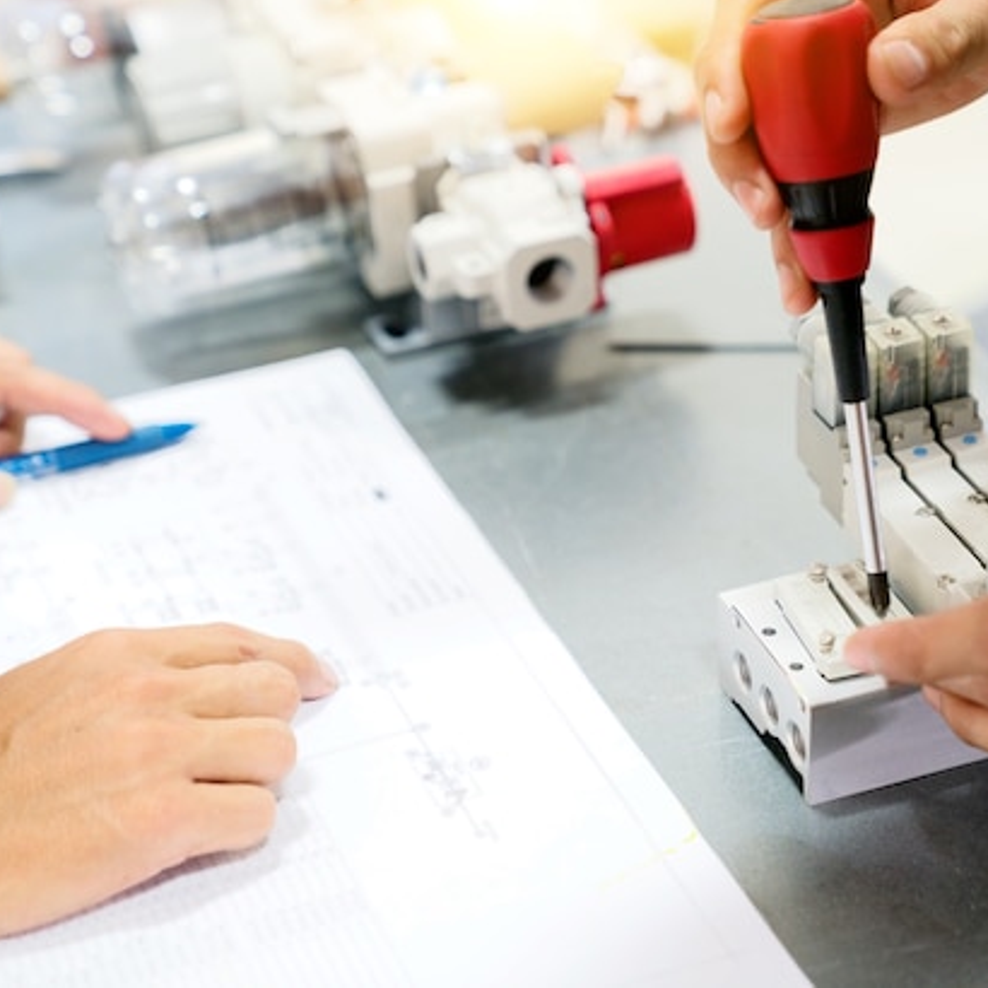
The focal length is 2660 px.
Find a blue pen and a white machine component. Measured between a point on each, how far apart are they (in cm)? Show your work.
Blue pen: pixel (92, 451), depth ≈ 102.7 cm
White machine component: pixel (389, 215), depth ≈ 108.2 cm
Gap across the image ≈ 14.6 cm
Depth gap = 108.2 − 102.7 = 5.5 cm
Total distance = √(gap across the image² + depth gap²) = √(14.6² + 5.5²) = 15.6 cm
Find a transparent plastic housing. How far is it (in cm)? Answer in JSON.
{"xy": [232, 220], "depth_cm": 112.3}
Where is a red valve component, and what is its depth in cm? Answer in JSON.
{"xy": [639, 213], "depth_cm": 107.4}
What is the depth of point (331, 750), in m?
0.881
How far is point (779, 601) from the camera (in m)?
0.873
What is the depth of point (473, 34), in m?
1.145
